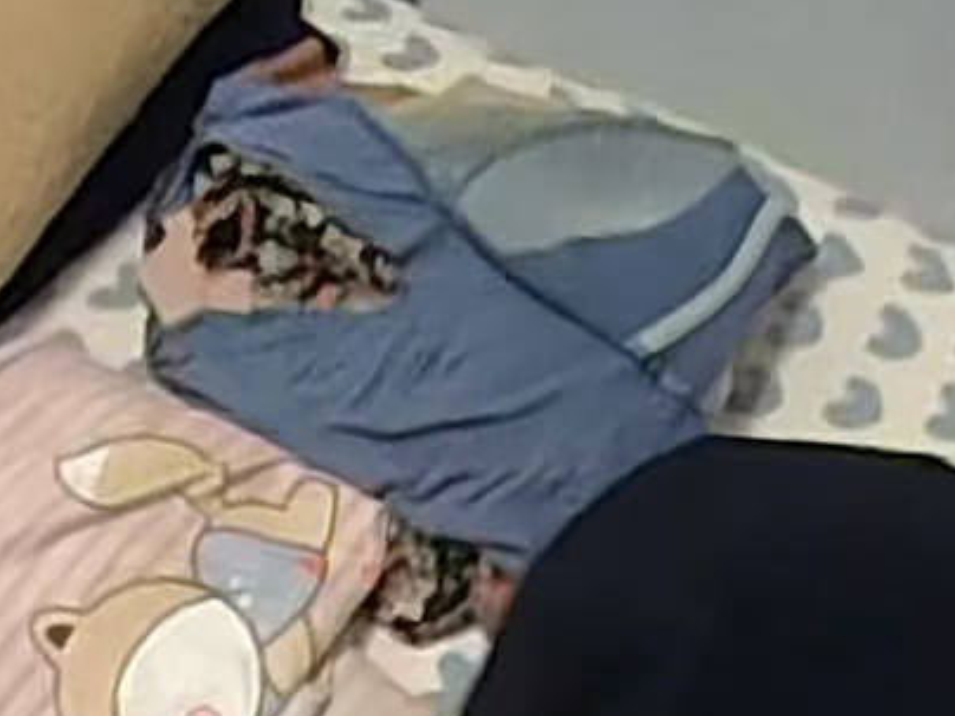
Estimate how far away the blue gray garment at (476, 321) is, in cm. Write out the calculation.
Edge pixels: (200, 113), (718, 411)
Physical span ≈ 26.8 cm
Span in pixels = √((718 − 200)² + (411 − 113)²) = 598 px
Focal length ≈ 1840 px
Distance = focal length × physical span ÷ span in pixels = 1840 × 26.8 ÷ 598 = 82.5 cm
